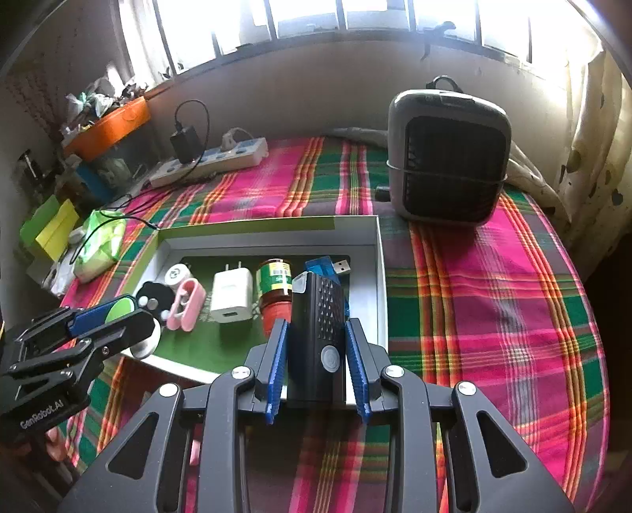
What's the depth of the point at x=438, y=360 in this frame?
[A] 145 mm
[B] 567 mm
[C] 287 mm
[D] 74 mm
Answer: [A]
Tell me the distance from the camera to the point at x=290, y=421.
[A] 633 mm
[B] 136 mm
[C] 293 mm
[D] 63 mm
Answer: [B]
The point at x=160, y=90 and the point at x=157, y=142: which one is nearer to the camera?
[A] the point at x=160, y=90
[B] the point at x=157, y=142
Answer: [A]
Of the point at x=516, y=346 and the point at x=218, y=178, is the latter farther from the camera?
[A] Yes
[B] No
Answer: [A]
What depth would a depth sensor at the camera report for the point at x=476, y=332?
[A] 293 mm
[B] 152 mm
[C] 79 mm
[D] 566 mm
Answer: [B]
